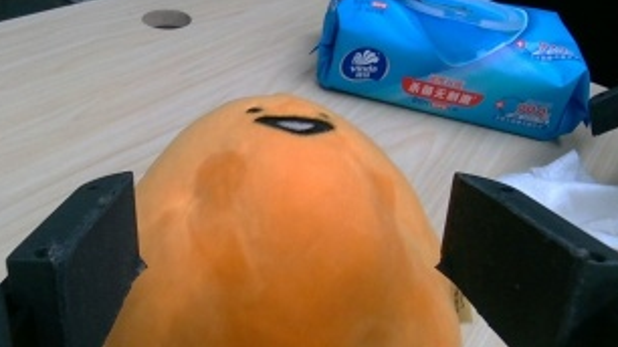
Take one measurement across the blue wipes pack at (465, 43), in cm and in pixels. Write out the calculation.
Real span ≈ 19.4 cm
Edges: (328, 10), (589, 73)
Span in the image = √((589 − 328)² + (73 − 10)²) = 268 px
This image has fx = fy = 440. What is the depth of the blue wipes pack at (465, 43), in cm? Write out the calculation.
Distance = focal length × real span ÷ span in the image = 440 × 19.4 ÷ 268 = 31.9 cm
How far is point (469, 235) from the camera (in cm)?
9.1
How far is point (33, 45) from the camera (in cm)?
38.6
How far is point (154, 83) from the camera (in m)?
0.357
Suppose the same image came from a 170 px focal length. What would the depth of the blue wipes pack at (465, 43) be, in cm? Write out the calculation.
Distance = focal length × real span ÷ span in the image = 170 × 19.4 ÷ 268 = 12.3 cm
